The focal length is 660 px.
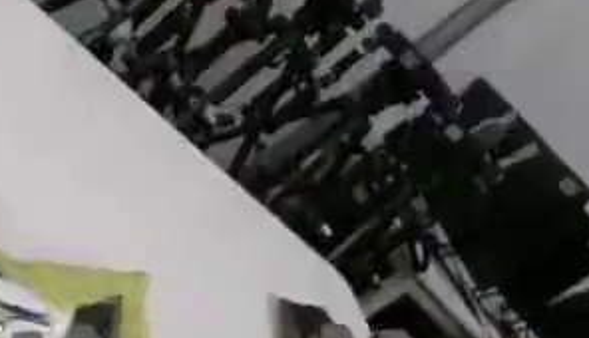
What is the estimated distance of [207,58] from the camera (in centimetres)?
128.6

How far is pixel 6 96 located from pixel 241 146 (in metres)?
1.11

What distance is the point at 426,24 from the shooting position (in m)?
1.98

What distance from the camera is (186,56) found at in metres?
1.29

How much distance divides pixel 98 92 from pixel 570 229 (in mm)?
1518

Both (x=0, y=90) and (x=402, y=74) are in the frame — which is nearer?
(x=0, y=90)

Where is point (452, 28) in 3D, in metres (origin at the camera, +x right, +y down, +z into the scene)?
(0.437, -0.402, 1.993)

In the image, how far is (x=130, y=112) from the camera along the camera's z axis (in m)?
0.58

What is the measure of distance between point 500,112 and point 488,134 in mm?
100

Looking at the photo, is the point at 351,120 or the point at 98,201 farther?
the point at 351,120

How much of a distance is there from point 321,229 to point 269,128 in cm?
29.7

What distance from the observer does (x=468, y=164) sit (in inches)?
63.98

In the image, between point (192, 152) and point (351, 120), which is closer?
point (192, 152)

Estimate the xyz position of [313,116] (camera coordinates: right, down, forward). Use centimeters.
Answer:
(3.7, -12.5, 159.9)

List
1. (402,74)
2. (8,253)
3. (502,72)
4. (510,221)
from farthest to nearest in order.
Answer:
1. (502,72)
2. (510,221)
3. (402,74)
4. (8,253)

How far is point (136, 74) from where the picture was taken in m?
1.12

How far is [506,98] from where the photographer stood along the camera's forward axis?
2220mm

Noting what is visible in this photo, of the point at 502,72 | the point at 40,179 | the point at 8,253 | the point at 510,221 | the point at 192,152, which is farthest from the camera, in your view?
the point at 502,72

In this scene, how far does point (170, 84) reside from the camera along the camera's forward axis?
1287 mm

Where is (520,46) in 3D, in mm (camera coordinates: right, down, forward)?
(654, -366, 2114)

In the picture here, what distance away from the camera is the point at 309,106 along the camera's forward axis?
1.59 metres

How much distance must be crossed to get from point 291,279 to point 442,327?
3.998 ft

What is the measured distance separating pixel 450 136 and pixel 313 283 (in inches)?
39.90
